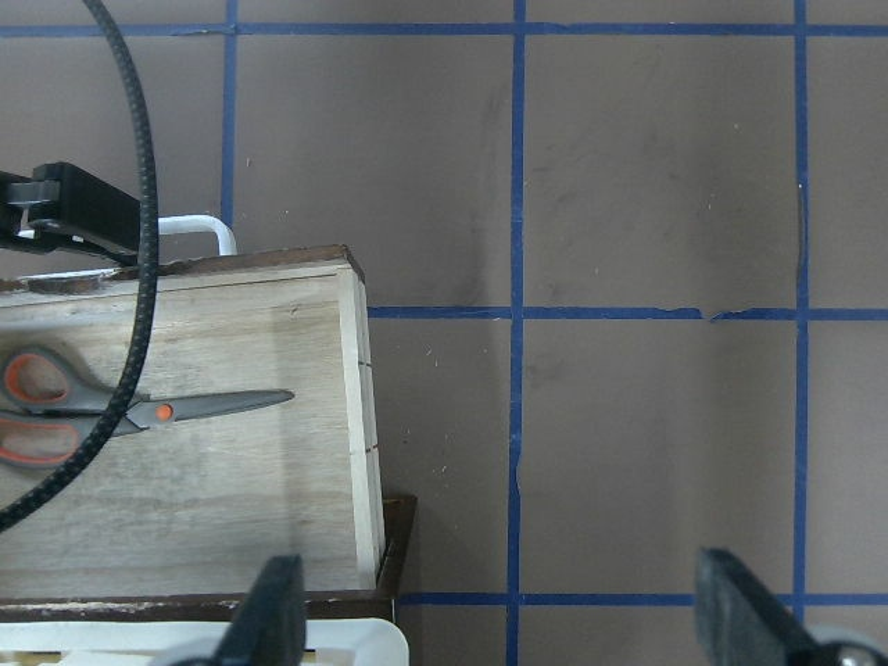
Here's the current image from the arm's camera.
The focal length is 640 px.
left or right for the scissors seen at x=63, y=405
left

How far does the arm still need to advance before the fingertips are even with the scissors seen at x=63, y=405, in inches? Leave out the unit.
9.8

